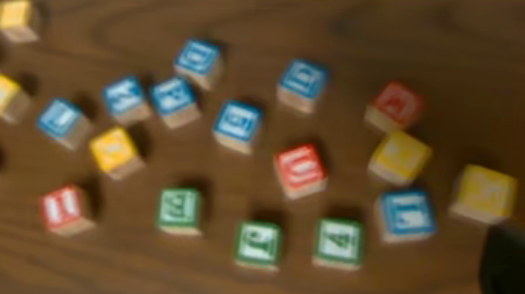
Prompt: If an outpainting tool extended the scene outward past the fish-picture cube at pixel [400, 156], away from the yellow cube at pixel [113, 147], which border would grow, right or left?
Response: right

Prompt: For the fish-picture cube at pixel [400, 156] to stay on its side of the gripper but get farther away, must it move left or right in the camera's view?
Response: right

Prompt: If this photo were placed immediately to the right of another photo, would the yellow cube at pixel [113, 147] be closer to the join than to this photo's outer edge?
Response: yes

